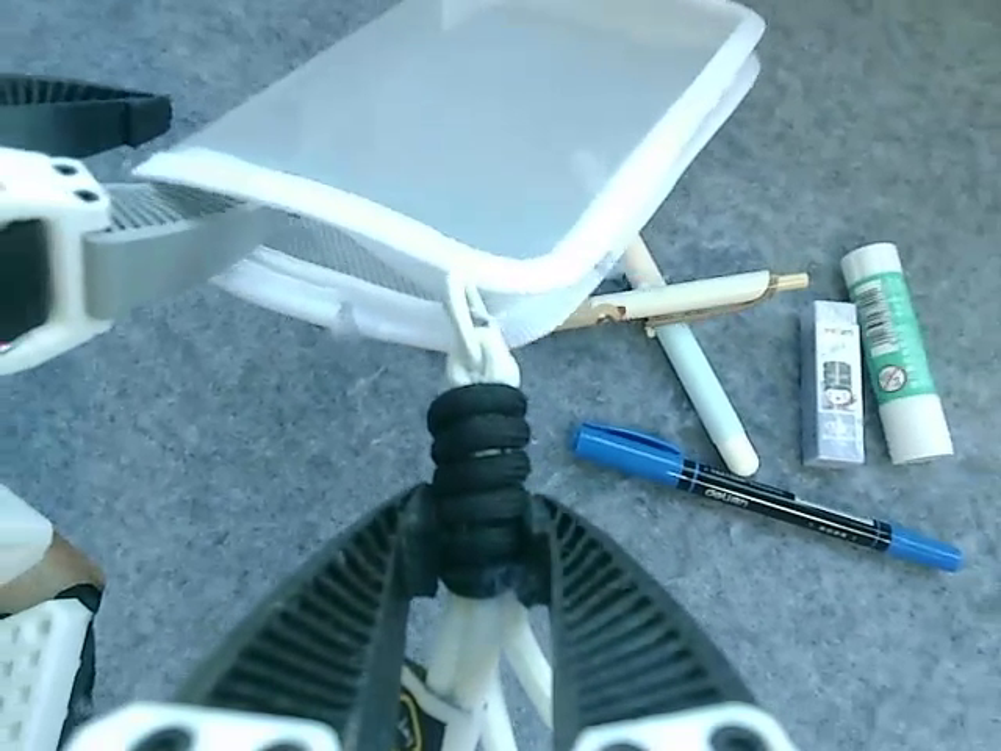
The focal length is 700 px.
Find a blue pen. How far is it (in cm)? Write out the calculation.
Location: (767, 504)
Edges: (573, 434), (960, 553)
Apparent size = sqrt((960 - 573)^2 + (553 - 434)^2) = 405 px
Real size ≈ 13.9 cm
Distance = focal length * real size / apparent size = 700 * 13.9 / 405 = 24.0 cm
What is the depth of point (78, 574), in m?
0.251
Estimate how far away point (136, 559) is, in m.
0.253
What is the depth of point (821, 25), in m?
0.317
